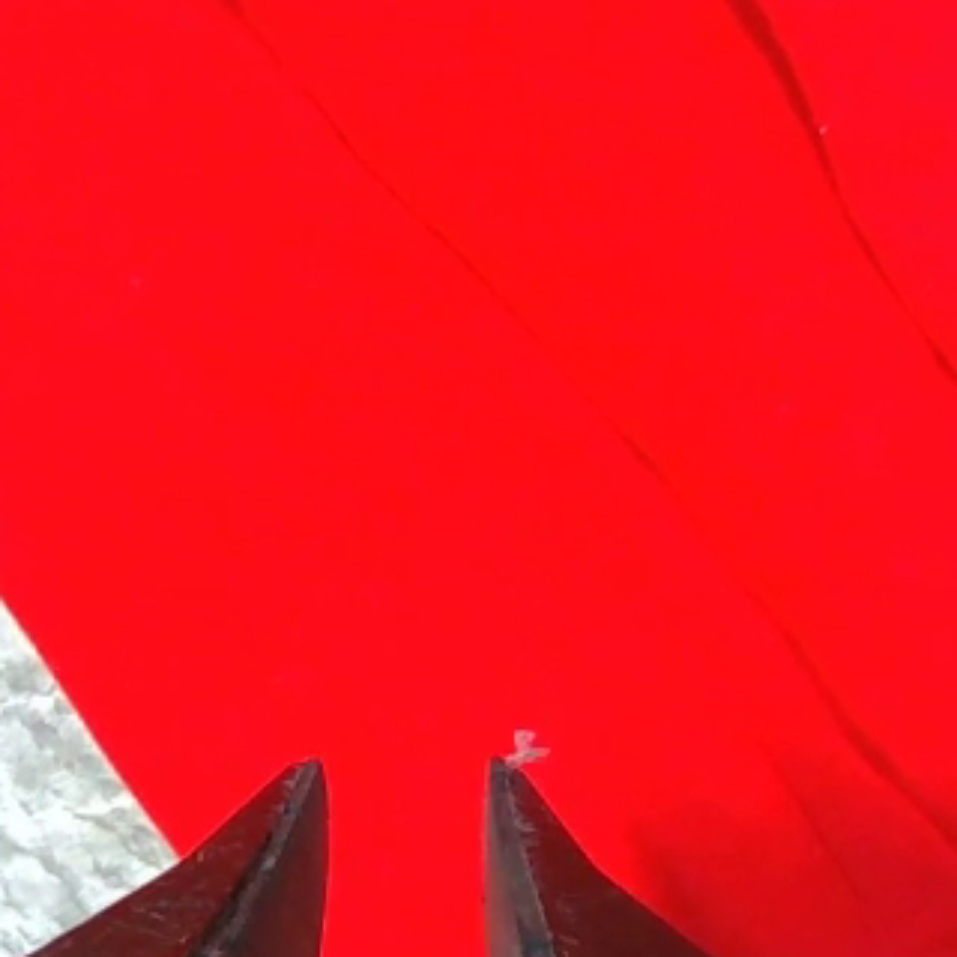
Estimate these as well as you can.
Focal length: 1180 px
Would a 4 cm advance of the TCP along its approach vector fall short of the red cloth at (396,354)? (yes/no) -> yes
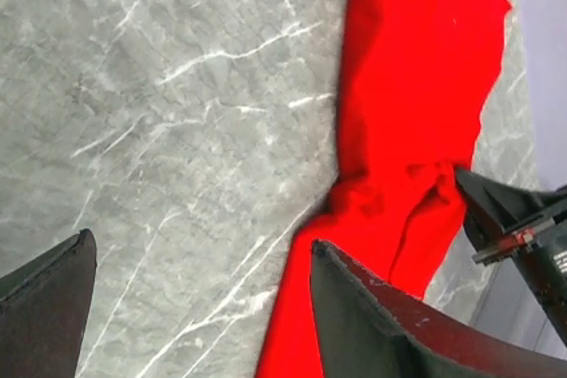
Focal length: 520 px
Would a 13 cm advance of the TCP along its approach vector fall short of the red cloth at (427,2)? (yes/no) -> yes
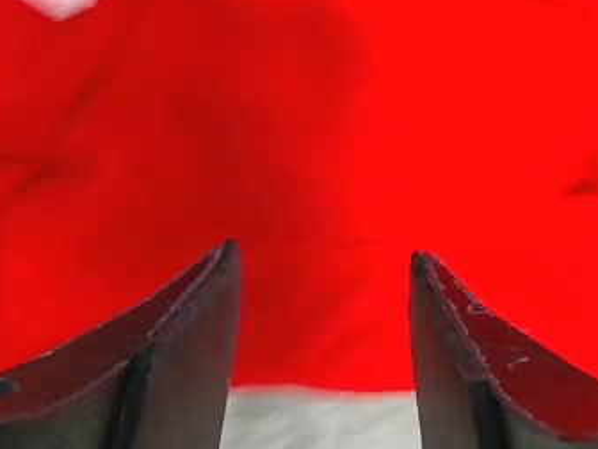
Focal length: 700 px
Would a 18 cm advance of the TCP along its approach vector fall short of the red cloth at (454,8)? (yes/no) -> no
